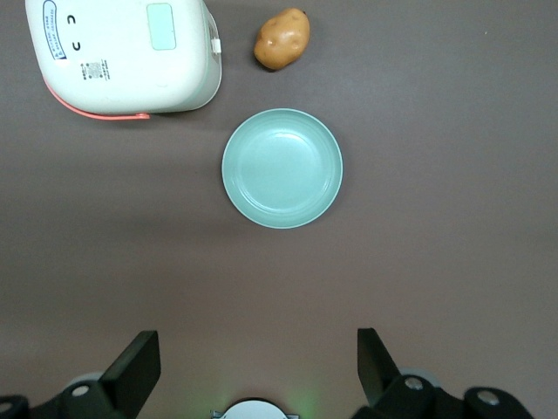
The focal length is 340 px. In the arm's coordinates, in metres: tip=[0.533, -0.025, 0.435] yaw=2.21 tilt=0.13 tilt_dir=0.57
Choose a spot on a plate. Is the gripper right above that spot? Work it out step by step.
Plate: pixel (282, 168)
Going straight down, the gripper lands at: (280, 176)
Gap right in the image ≈ 0.004 m
Gap up in the image ≈ 0.015 m
Image right, in the arm's axes = (cos(yaw), sin(yaw)) = (cos(2.21), sin(2.21)) = (-0.597, 0.803)
Image up, in the arm's axes = (-sin(yaw), cos(yaw)) = (-0.803, -0.597)
Move = gap right × image right + gap up × image up = 0.004 × (-0.597, 0.803) + 0.015 × (-0.803, -0.597) = (-0.014, -0.006) m
New position = tip + move = (0.533, -0.025) + (-0.014, -0.006) = (0.519, -0.031) m
Distance to move = √((-0.014)² + (-0.006)²) = 0.015 m
Lined up (within 0.02 m)? 0.015 < 0.02, so yes
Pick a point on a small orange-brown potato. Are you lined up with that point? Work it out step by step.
Small orange-brown potato: pixel (283, 37)
Going straight down, the gripper lands at: (280, 176)
Gap right in the image ≈ 0.010 m
Gap up in the image ≈ 0.207 m
Image right, in the arm's axes = (cos(yaw), sin(yaw)) = (cos(2.21), sin(2.21)) = (-0.597, 0.803)
Image up, in the arm's axes = (-sin(yaw), cos(yaw)) = (-0.803, -0.597)
Move = gap right × image right + gap up × image up = 0.010 × (-0.597, 0.803) + 0.207 × (-0.803, -0.597) = (-0.172, -0.116) m
New position = tip + move = (0.533, -0.025) + (-0.172, -0.116) = (0.361, -0.141) m
Distance to move = √((-0.172)² + (-0.116)²) = 0.207 m
Lined up (within 0.02 m)? 0.207 ≥ 0.02, so no
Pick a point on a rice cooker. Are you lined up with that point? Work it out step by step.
Rice cooker: pixel (123, 58)
Going straight down, the gripper lands at: (280, 176)
Gap right in the image ≈ -0.161 m
Gap up in the image ≈ 0.160 m
Image right, in the arm's axes = (cos(yaw), sin(yaw)) = (cos(2.21), sin(2.21)) = (-0.597, 0.803)
Image up, in the arm's axes = (-sin(yaw), cos(yaw)) = (-0.803, -0.597)
Move = gap right × image right + gap up × image up = -0.161 × (-0.597, 0.803) + 0.160 × (-0.803, -0.597) = (-0.032, -0.225) m
New position = tip + move = (0.533, -0.025) + (-0.032, -0.225) = (0.501, -0.250) m
Distance to move = √((-0.032)² + (-0.225)²) = 0.227 m
Lined up (within 0.02 m)? 0.227 ≥ 0.02, so no
